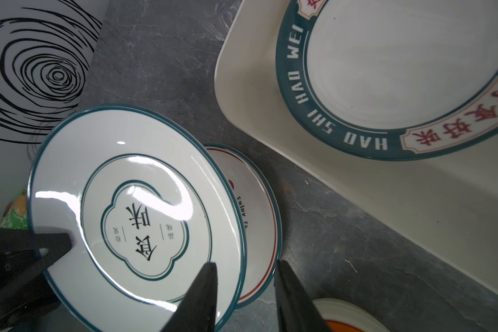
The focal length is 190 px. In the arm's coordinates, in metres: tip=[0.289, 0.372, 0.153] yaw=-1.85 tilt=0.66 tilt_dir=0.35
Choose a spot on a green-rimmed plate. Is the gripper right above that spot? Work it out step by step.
Green-rimmed plate: at (389, 69)
Where the gripper would land: (292, 213)
Error right in the image ≈ 0.093 m
Error up in the image ≈ 0.133 m
Image right, in the arm's axes = (cos(yaw), sin(yaw)) = (cos(-1.85), sin(-1.85)) = (-0.276, -0.961)
Image up, in the arm's axes = (-sin(yaw), cos(yaw)) = (0.961, -0.276)
Move = error right × image right + error up × image up = 0.093 × (-0.276, -0.961) + 0.133 × (0.961, -0.276) = (0.102, -0.126) m
Goal = tip + move = (0.289, 0.372) + (0.102, -0.126) = (0.391, 0.246) m
Length of the move = √(0.102² + (-0.126)²) = 0.162 m
Lined up (within 0.02 m)? 0.162 ≥ 0.02, so no
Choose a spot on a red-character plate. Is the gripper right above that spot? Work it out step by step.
Red-character plate: at (258, 217)
Where the gripper would land: (292, 213)
Error right in the image ≈ -0.038 m
Error up in the image ≈ -0.005 m
Image right, in the arm's axes = (cos(yaw), sin(yaw)) = (cos(-1.85), sin(-1.85)) = (-0.276, -0.961)
Image up, in the arm's axes = (-sin(yaw), cos(yaw)) = (0.961, -0.276)
Move = error right × image right + error up × image up = -0.038 × (-0.276, -0.961) + (-0.005) × (0.961, -0.276) = (0.006, 0.038) m
Goal = tip + move = (0.289, 0.372) + (0.006, 0.038) = (0.295, 0.410) m
Length of the move = √(0.006² + 0.038²) = 0.038 m
Lined up (within 0.02 m)? 0.038 ≥ 0.02, so no
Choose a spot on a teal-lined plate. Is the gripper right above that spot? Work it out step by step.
Teal-lined plate: at (144, 217)
Where the gripper would land: (292, 213)
Error right in the image ≈ -0.107 m
Error up in the image ≈ 0.010 m (as if seen from straight overhead; perspective puts the point's pixel below the landing spot)
Image right, in the arm's axes = (cos(yaw), sin(yaw)) = (cos(-1.85), sin(-1.85)) = (-0.276, -0.961)
Image up, in the arm's axes = (-sin(yaw), cos(yaw)) = (0.961, -0.276)
Move = error right × image right + error up × image up = -0.107 × (-0.276, -0.961) + 0.010 × (0.961, -0.276) = (0.039, 0.100) m
Goal = tip + move = (0.289, 0.372) + (0.039, 0.100) = (0.328, 0.472) m
Length of the move = √(0.039² + 0.100²) = 0.107 m
Lined up (within 0.02 m)? 0.107 ≥ 0.02, so no
